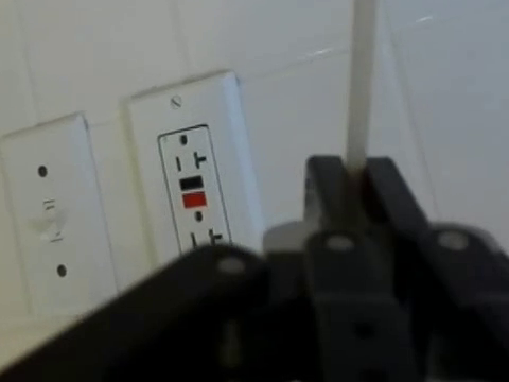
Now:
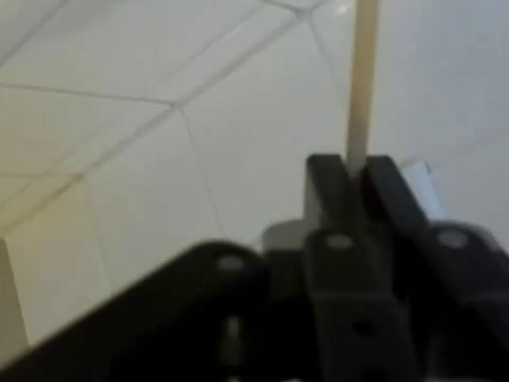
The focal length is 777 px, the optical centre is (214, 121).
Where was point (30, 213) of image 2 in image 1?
out of view
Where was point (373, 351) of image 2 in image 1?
on the gripper
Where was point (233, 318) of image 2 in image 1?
on the gripper
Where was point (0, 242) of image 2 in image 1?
out of view
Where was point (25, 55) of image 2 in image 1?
out of view
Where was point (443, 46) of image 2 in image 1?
out of view
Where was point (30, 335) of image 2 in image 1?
out of view
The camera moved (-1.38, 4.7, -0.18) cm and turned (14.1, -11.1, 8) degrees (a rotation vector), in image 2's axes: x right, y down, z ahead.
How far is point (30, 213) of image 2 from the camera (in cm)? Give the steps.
Match in image 1: out of view, so can't triangulate
Estimated depth: about 61.9 cm
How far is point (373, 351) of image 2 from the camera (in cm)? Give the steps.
Match in image 1: it moves with the camera, so can't triangulate
Estimated depth: about 9.3 cm
